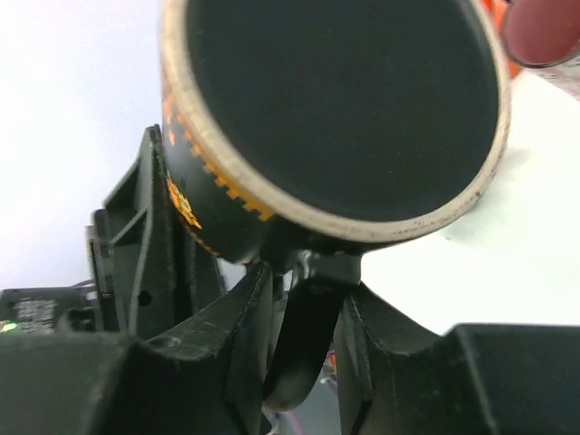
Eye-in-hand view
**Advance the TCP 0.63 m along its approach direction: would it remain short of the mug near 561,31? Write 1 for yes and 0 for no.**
0

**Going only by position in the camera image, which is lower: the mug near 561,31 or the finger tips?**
the finger tips

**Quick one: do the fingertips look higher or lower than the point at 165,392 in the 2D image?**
higher

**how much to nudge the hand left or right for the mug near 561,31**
0.227 m to the right

